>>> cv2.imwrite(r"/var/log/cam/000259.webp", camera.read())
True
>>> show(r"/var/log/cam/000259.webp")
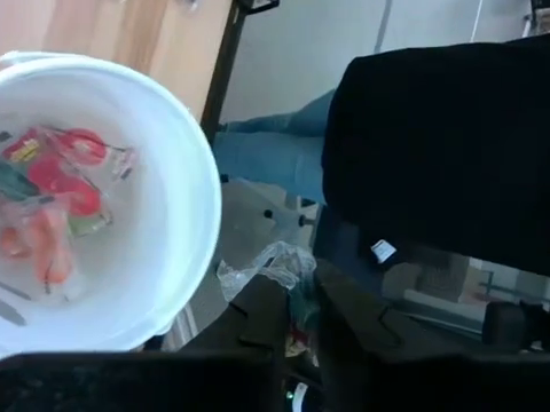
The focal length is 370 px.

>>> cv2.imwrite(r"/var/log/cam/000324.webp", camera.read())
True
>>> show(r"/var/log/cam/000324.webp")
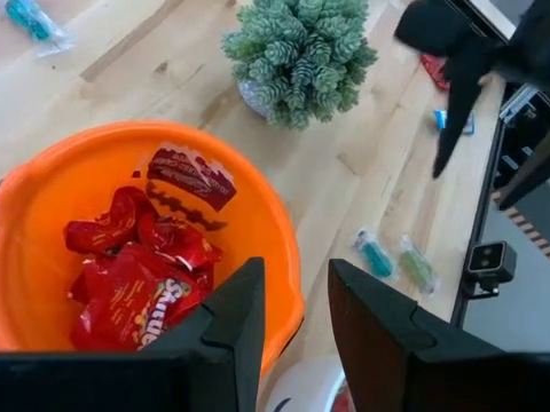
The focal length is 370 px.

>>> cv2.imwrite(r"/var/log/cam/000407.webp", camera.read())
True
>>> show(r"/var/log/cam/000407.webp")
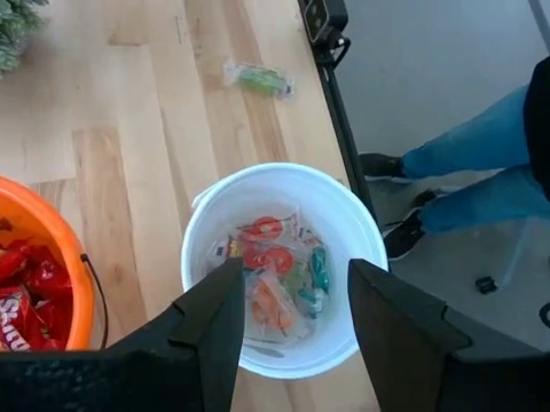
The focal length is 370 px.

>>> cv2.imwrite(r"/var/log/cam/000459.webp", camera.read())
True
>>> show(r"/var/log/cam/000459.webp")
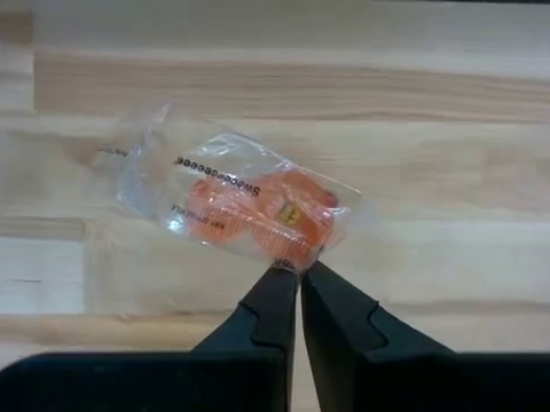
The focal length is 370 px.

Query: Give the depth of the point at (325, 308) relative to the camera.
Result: 7.5 centimeters
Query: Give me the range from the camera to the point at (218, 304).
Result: 16.4 centimeters
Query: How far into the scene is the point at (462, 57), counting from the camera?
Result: 16.5 centimeters
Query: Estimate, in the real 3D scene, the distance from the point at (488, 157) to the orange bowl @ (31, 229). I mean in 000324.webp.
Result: 63.2 centimeters
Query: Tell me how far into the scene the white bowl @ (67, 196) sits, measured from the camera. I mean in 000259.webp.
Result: 21.6 centimeters
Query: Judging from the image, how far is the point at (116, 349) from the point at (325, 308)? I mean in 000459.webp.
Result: 12.8 centimeters
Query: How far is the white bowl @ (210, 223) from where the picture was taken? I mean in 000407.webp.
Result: 27.6 centimeters
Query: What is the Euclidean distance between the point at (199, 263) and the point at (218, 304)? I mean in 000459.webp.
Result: 2.0 centimeters
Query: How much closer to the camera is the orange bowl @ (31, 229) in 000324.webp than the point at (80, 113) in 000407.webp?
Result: 16.2 centimeters
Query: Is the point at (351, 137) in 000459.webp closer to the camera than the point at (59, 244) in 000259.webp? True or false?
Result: True
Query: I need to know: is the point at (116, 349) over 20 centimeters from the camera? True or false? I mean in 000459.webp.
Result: False
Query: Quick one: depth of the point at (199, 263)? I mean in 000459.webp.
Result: 16.3 centimeters
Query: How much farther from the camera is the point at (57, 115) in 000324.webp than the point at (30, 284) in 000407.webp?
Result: 6.0 centimeters
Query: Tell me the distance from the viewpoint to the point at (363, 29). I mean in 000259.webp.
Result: 211.4 centimeters
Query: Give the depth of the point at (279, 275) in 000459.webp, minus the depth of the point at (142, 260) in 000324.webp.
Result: -16.5 centimeters
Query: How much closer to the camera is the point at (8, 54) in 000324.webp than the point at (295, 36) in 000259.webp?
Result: 136.2 centimeters
